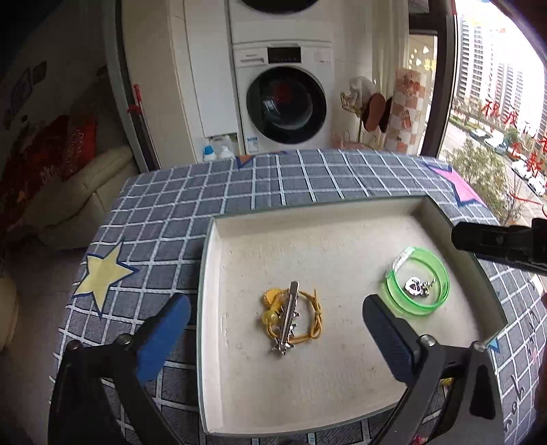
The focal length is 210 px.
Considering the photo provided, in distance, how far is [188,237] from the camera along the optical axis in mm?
257

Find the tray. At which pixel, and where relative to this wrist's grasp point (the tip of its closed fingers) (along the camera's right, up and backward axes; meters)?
(307,213), offset (0.037, 0.058, -0.109)

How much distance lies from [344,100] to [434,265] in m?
1.266

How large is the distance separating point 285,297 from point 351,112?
1410 millimetres

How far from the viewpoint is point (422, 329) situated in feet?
0.490

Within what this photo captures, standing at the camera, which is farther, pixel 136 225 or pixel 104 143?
pixel 104 143

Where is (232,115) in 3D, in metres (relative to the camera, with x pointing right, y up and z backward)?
(-0.277, 0.763, -1.183)

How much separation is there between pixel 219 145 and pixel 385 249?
1.359 meters

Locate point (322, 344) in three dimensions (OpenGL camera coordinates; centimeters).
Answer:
(3.9, -9.2, -15.6)

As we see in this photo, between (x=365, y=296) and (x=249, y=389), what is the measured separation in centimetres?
13.3

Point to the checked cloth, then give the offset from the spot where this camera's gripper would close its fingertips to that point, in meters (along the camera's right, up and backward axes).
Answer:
[239, 191], offset (-0.056, 0.100, -0.187)

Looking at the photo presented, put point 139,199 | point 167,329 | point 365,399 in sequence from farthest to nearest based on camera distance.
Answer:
point 139,199 → point 365,399 → point 167,329

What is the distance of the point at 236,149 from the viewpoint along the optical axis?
1.364 m

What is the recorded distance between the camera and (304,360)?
0.487ft

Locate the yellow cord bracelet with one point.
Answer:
(301,322)

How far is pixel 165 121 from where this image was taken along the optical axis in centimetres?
83.8

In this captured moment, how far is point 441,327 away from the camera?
0.478 feet

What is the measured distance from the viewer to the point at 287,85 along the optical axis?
95.9 centimetres

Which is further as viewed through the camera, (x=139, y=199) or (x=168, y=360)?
(x=139, y=199)

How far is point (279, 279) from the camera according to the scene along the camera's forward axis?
8.05 inches
